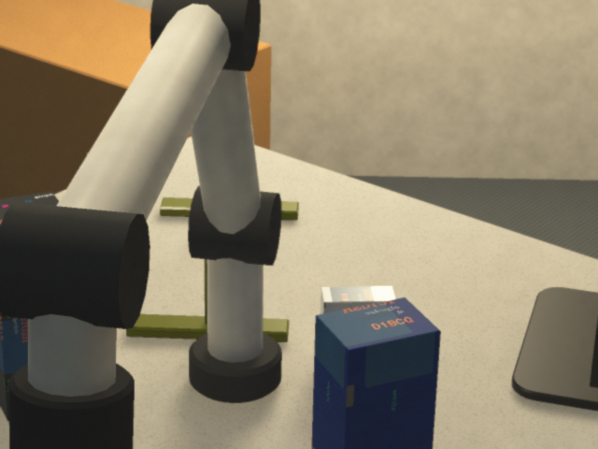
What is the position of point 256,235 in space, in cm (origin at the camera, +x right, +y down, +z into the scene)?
(-3.7, 0.9, 131.8)

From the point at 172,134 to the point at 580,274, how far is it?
773 millimetres

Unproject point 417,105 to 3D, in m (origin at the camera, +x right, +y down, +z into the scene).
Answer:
(0.321, -0.324, 4.100)

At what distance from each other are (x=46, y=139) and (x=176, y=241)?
67.22 inches

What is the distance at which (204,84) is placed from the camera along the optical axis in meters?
1.053

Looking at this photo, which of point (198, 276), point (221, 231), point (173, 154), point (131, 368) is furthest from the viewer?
point (198, 276)

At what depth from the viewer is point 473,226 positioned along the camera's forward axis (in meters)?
1.737

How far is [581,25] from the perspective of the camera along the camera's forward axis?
4.002m

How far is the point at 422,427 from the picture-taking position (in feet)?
4.073

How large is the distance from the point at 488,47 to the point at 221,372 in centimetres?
278.4

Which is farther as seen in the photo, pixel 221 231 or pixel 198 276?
pixel 198 276

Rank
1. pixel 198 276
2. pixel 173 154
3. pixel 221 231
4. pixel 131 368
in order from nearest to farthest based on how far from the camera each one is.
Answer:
pixel 173 154
pixel 221 231
pixel 131 368
pixel 198 276

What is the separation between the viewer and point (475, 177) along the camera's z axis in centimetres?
419.2

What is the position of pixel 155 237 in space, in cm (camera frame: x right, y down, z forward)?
(-16.1, 1.4, 169.6)

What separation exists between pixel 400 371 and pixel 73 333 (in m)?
0.421

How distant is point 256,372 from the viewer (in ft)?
4.516

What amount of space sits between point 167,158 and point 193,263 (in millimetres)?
686

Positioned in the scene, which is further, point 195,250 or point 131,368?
point 131,368

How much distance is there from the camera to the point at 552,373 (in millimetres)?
1428

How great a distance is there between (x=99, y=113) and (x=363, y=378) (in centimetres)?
207.9

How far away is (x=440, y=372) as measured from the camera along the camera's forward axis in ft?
4.738

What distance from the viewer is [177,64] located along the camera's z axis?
103.9cm

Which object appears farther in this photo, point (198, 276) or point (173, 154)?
point (198, 276)
